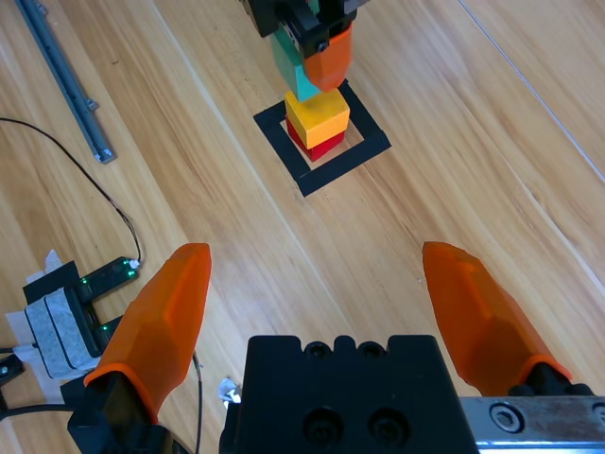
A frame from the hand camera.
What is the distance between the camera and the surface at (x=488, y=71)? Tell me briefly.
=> About 38.1 cm from the camera.
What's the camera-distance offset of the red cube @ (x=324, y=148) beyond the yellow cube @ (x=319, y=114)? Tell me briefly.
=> Something like 6.1 cm.
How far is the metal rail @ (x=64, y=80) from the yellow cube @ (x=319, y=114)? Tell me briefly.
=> About 28.4 cm.
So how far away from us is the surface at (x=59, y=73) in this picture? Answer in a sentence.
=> It's 38.5 cm away.
